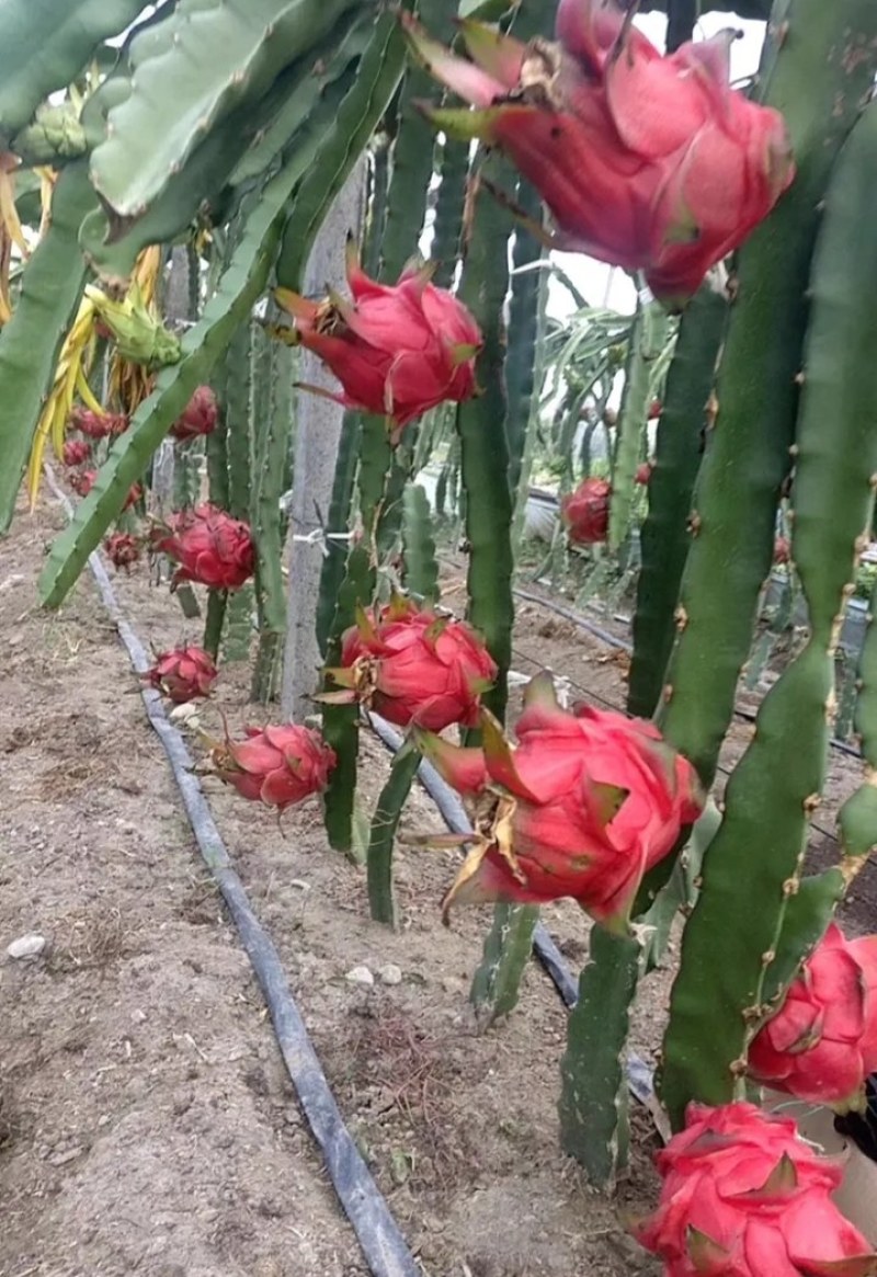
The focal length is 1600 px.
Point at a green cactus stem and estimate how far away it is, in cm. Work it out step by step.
Position in the image: (488, 434)
Edges: (488, 159), (499, 718)
Size in the image = sqrt((499 - 488)**2 + (718 - 159)**2) = 559 px
Actual size ~ 39.3 cm
Depth = focal length * actual size / size in the image = 1600 * 39.3 / 559 = 112.5 cm
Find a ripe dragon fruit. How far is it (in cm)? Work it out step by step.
Position in the image: (566, 806)
Edges: (448, 783), (701, 804)
Size in the image = sqrt((701 - 448)**2 + (804 - 783)**2) = 254 px
Actual size ~ 13.5 cm
Depth = focal length * actual size / size in the image = 1600 * 13.5 / 254 = 85.0 cm
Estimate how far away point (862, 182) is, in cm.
90.0
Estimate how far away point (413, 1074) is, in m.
1.296
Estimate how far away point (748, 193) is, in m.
0.848
